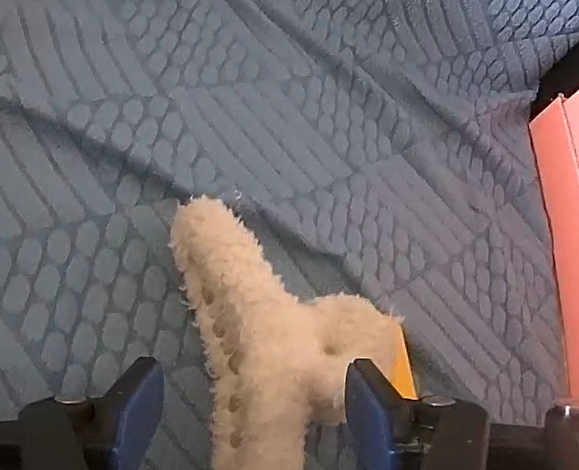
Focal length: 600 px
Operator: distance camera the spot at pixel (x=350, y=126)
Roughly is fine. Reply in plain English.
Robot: From the viewpoint of this photo, the spot at pixel (x=350, y=126) is 31 cm away.
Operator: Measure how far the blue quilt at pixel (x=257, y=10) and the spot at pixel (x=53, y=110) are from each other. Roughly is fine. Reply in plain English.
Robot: The segment joining the blue quilt at pixel (x=257, y=10) and the spot at pixel (x=53, y=110) has a length of 14 cm.
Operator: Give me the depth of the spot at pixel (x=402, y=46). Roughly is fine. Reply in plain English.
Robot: The estimated depth of the spot at pixel (x=402, y=46) from the camera is 37 cm.
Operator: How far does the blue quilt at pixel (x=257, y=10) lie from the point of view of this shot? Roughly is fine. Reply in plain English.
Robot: From where the picture was taken, the blue quilt at pixel (x=257, y=10) is about 31 cm away.
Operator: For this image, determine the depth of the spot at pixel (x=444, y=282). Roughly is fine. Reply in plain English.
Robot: The picture puts the spot at pixel (x=444, y=282) at a depth of 28 cm.
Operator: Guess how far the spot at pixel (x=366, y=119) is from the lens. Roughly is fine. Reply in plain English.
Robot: The distance between the lens and the spot at pixel (x=366, y=119) is 32 cm.
